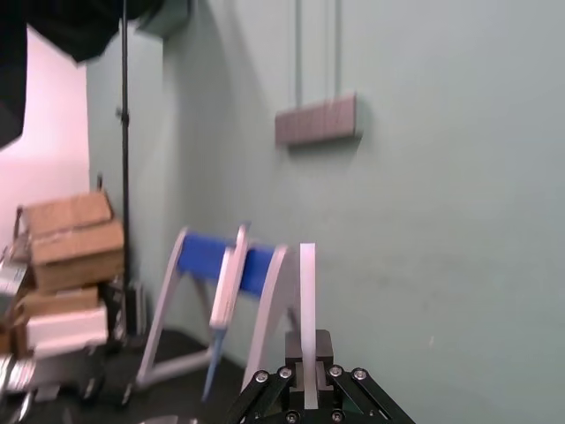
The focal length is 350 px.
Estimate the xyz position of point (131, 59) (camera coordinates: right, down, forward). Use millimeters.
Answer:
(-789, -810, 1767)

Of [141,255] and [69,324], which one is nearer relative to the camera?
[69,324]

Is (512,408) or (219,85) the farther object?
(219,85)

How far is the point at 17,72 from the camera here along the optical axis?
109.4 centimetres

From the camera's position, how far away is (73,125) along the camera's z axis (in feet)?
7.82

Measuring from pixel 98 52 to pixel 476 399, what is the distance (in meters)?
1.40

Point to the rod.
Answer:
(306,291)

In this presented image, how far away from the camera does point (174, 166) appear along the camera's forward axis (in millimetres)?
1466

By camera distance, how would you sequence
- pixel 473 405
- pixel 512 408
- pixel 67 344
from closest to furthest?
pixel 512 408 < pixel 473 405 < pixel 67 344

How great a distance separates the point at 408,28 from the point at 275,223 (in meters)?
0.58

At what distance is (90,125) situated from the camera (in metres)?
2.40

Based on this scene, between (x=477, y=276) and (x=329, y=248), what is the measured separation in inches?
13.51

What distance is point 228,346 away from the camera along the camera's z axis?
1.22 m

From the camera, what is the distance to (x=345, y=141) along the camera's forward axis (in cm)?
83.2

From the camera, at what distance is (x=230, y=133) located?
116.6 centimetres

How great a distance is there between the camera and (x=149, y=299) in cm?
170.2

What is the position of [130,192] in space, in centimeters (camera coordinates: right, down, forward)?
(-82.2, -13.5, 182.9)

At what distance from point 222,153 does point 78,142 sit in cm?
175.0
